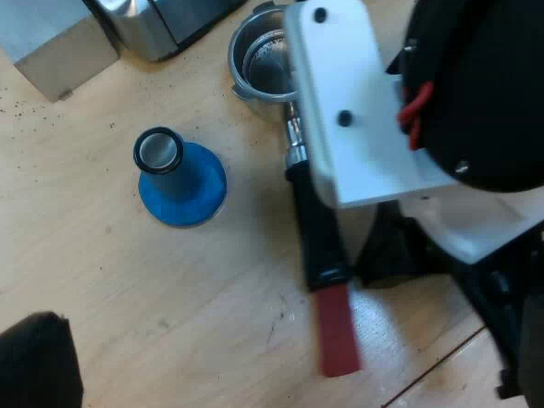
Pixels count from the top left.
The camera sees the espresso machine at pixel column 159, row 16 at a depth of 31.8cm.
Going straight from the espresso machine at pixel column 159, row 16 to the blue tamper at pixel column 179, row 179 covers 9.8cm.
From the viewpoint of this photo, the metal holder at pixel column 261, row 62 is 33.7cm away.
The camera's distance to the wooden table at pixel column 168, row 298 comes out to 32.5cm.
In this image, the depth of the blue tamper at pixel column 179, row 179 is roughly 28.6cm.
Between the spot at column 35, row 132 and the spot at column 486, row 245, the one closer to the camera is the spot at column 486, row 245.
Looking through the camera, the spot at column 323, row 356 is about 30.6cm away.
The estimated depth of the spot at column 329, row 106 from the camera is 18.0cm.
